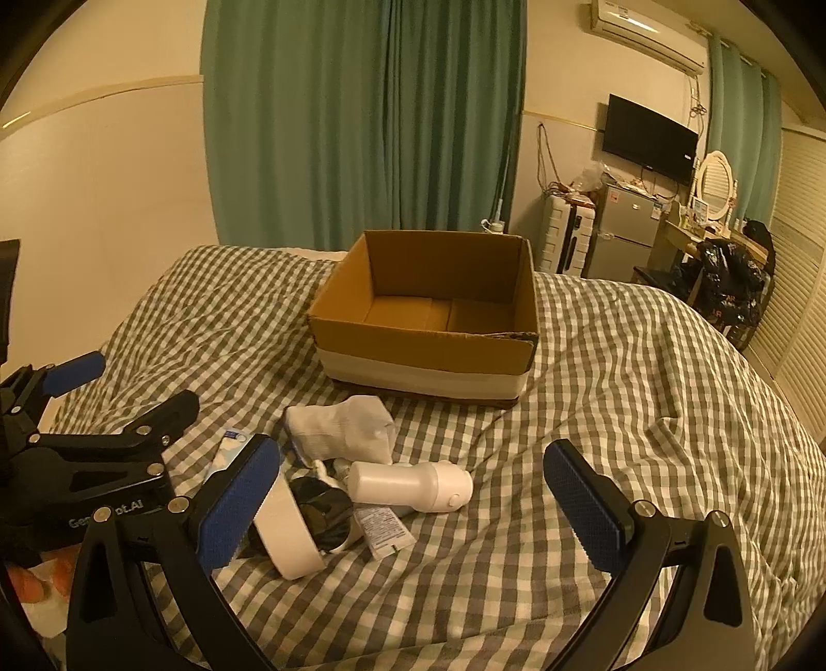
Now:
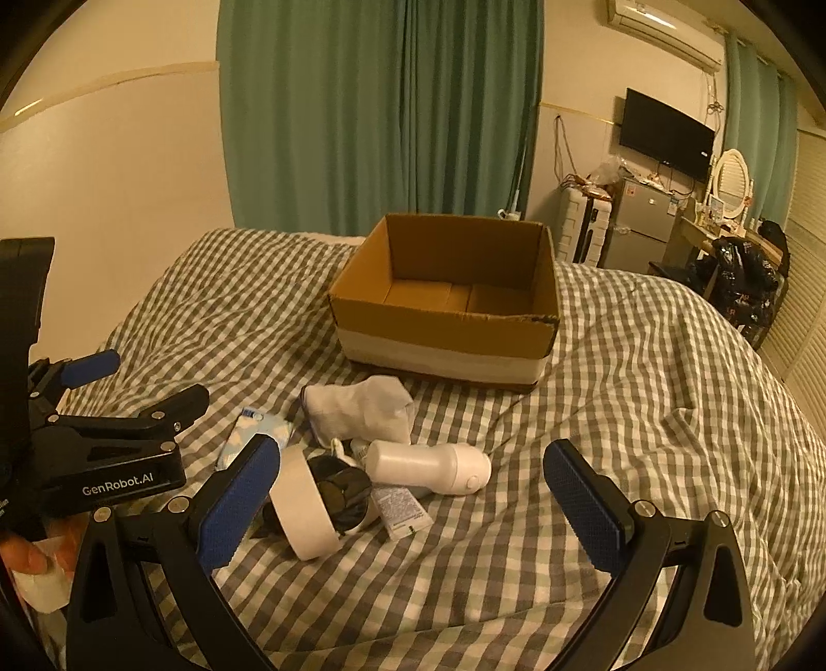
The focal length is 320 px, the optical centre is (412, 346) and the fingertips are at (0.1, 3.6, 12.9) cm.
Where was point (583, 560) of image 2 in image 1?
[565, 575]
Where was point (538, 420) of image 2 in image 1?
[520, 435]
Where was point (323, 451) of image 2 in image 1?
[307, 472]
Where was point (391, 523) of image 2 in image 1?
[374, 542]
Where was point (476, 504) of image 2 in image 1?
[459, 521]
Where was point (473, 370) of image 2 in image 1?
[454, 387]
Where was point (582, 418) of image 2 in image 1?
[564, 432]
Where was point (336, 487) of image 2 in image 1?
[318, 510]
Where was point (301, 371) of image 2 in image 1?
[283, 391]
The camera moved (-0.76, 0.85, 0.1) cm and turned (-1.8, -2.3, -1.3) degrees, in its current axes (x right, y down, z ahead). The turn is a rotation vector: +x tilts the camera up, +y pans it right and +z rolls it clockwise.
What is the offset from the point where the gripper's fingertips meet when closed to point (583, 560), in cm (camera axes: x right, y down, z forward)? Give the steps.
Same point in image 1: (565, 575)
Lens distortion: too large to triangulate
Depth by eye ≈ 14.3 cm
Right of the camera ≈ 10.6 cm
Down from the camera ≈ 13.2 cm
Offset = (right, down, depth) − fingertips = (10.6, 13.2, 14.3) − (0.1, 3.6, 12.9) = (10.5, 9.6, 1.4) cm
Would the fingertips close on that exact spot? no
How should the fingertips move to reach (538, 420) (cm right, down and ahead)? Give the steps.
Same point in image 1: (520, 435)
Lens distortion: small
Corrected for the turn = (520, 435) rotated by (1.8, 2.3, 1.3) degrees = (532, 428)
Shift in y = 428 − 420 = 8 px, too small to triangulate
Depth by eye ≈ 29.4 cm
Right of the camera ≈ 12.5 cm
Down from the camera ≈ 7.3 cm
Offset = (right, down, depth) − fingertips = (12.5, 7.3, 29.4) − (0.1, 3.6, 12.9) = (12.4, 3.7, 16.5) cm
Would the fingertips close on that exact spot? no
